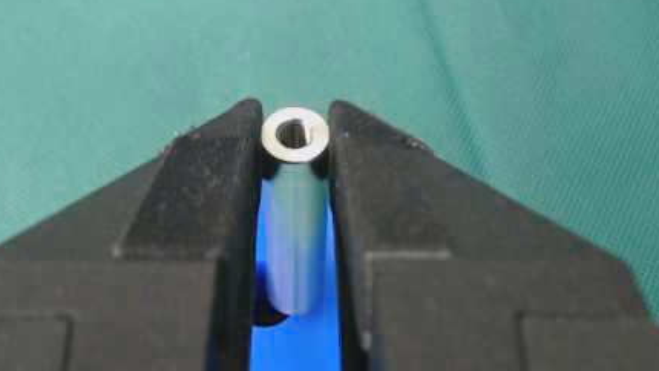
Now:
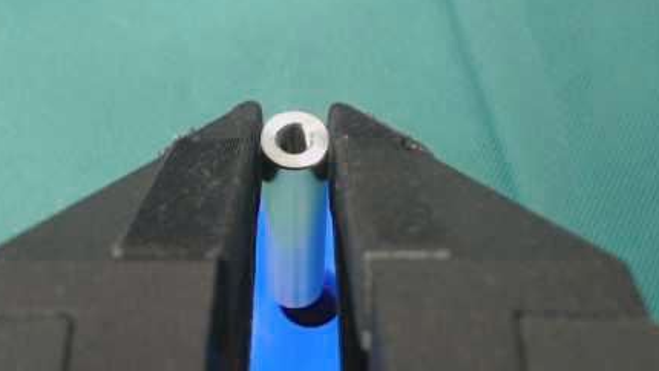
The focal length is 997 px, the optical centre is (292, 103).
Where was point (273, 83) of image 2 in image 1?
[233, 67]
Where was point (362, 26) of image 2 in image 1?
[325, 5]
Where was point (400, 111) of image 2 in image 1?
[365, 93]
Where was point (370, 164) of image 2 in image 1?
on the gripper
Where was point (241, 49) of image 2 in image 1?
[200, 31]
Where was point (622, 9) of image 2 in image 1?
out of view
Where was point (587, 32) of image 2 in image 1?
[559, 7]
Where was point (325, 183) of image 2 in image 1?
moved
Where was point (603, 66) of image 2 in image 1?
[575, 42]
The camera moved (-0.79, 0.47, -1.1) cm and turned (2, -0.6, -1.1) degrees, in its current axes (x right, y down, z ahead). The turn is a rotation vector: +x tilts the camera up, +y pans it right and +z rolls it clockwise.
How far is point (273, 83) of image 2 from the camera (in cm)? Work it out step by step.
Same point in image 1: (233, 67)
Lens distortion: small
Corrected for the turn = (233, 67) rotated by (-2, 0.6, 1.1) degrees = (244, 101)
Disparity in x = 244 − 273 = -29 px
Pixels from centre = 244 − 292 = -48 px
Depth = (focal length × move right − pixels from centre × move ahead) / disparity = (997 × (-0.79) − (-48) × (-1.1)) / (-29) = (-787.63 − 52.8) / (-29) = -840.43 / (-29) = 29.0 cm
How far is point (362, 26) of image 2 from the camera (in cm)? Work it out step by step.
Same point in image 1: (325, 5)
Lens distortion: small
Corrected for the turn = (325, 5) rotated by (-2, 0.6, 1.1) degrees = (337, 41)
Disparity in x = 337 − 362 = -25 px
Pixels from centre = 337 − 292 = 45 px
Depth = (focal length × move right − pixels from centre × move ahead) / disparity = (997 × (-0.79) − 45 × (-1.1)) / (-25) = (-787.63 − (-49.5)) / (-25) = -738.13 / (-25) = 29.5 cm
